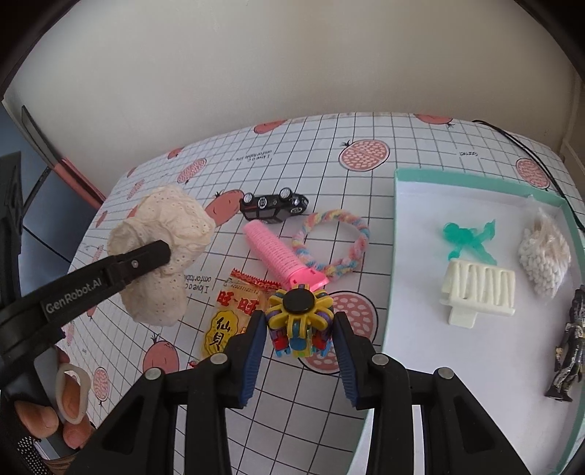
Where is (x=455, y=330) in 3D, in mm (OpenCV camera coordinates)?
(120, 55, 134)

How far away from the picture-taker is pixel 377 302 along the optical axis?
0.169 metres

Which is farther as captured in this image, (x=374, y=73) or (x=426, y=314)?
(x=374, y=73)

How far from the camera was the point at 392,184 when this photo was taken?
0.721 feet

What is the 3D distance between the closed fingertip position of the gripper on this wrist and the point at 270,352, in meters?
0.069

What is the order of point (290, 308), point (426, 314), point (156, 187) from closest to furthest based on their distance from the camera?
point (290, 308), point (426, 314), point (156, 187)

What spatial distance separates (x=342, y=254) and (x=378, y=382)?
140 millimetres

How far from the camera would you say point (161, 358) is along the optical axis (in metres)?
0.206

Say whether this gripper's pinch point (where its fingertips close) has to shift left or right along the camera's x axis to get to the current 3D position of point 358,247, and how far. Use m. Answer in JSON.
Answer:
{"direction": "right", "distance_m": 0.050}

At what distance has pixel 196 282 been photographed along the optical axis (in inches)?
9.46

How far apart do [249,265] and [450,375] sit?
0.200m

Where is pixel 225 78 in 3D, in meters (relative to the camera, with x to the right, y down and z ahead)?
(-0.157, -0.396, 0.361)

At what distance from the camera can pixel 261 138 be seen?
35.2 centimetres

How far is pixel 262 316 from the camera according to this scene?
113 mm

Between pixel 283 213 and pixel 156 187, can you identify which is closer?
pixel 283 213

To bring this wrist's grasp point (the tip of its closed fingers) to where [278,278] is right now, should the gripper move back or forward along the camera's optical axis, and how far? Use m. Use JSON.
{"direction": "forward", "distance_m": 0.056}

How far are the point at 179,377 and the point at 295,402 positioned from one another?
11.5cm

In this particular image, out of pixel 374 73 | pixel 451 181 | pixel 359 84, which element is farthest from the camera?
pixel 359 84

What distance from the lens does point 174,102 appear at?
1.415 ft

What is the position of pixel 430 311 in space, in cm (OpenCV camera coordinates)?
(10.3, 4.2, 14.8)

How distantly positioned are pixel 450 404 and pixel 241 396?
71 mm

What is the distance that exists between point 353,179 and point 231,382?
0.233m

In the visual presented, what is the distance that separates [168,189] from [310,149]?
206mm

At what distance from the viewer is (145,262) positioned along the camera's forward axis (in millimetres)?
126

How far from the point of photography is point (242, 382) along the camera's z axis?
0.069 m

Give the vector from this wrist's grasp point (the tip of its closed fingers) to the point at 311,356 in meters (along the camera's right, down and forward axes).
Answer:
(0.010, 0.041, 0.036)
